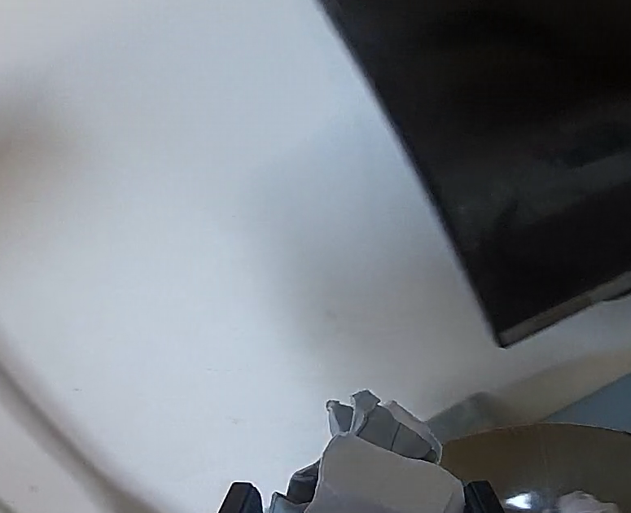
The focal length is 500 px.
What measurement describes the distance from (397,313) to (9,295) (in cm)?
26.8

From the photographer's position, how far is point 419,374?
1.079 feet

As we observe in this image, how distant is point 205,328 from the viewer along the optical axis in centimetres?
31.4

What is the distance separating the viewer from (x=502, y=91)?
17.4 centimetres

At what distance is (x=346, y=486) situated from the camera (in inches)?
3.82

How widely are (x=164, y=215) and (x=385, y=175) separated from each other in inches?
5.11

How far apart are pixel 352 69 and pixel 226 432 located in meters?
0.258

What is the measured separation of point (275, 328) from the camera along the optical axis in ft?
1.032

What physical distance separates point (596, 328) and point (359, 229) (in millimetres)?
193

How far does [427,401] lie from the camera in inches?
13.32

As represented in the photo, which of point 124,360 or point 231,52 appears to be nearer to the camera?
point 231,52

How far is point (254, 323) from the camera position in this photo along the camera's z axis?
1.027 feet

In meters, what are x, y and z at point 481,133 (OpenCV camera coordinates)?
(0.061, -0.048, 0.180)

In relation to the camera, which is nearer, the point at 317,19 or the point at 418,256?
the point at 317,19

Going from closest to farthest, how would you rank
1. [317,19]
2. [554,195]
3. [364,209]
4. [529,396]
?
[554,195] → [317,19] → [364,209] → [529,396]

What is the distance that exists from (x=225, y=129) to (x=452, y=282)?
6.42 inches

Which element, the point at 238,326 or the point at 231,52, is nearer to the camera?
the point at 231,52

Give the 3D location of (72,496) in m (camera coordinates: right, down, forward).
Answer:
(-0.222, 0.200, 0.373)

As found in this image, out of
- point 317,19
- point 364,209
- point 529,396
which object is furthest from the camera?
point 529,396

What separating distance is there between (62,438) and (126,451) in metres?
0.057

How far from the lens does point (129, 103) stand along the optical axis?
0.879 feet

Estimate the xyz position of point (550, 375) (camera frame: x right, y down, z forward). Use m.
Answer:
(0.176, 0.084, 0.339)

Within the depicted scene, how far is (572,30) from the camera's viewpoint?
16.4cm
